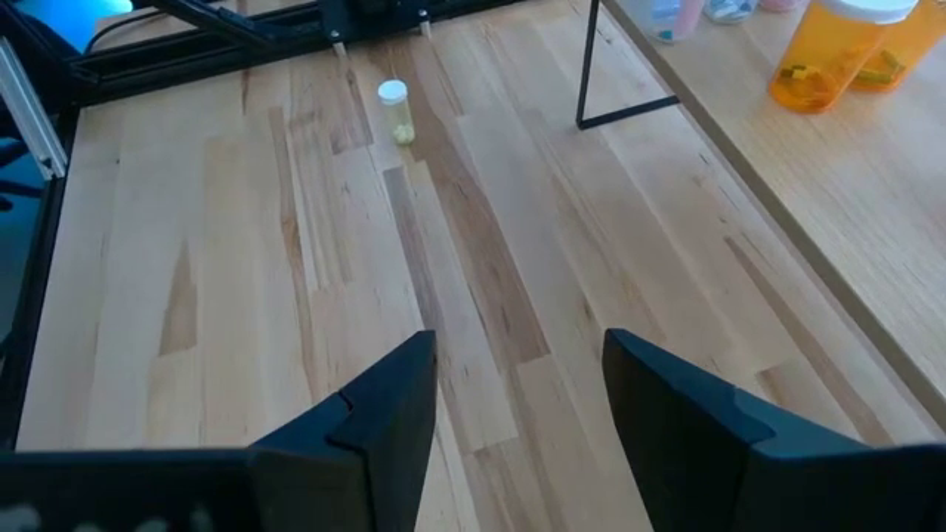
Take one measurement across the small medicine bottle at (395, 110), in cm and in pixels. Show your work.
Physical span ~ 6.2 cm
Opposite edges: (390, 80), (402, 144)
Apparent span = sqrt((402 - 390)**2 + (144 - 80)**2) = 65 px
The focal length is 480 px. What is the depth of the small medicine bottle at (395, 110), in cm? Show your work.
Depth = focal length * physical span / apparent span = 480 * 6.2 / 65 = 45.8 cm
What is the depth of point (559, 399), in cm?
34.9
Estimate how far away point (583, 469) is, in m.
0.326
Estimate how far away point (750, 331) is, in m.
0.368
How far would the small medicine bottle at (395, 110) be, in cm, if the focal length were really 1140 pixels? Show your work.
Depth = focal length * physical span / apparent span = 1140 * 6.2 / 65 = 108.7 cm
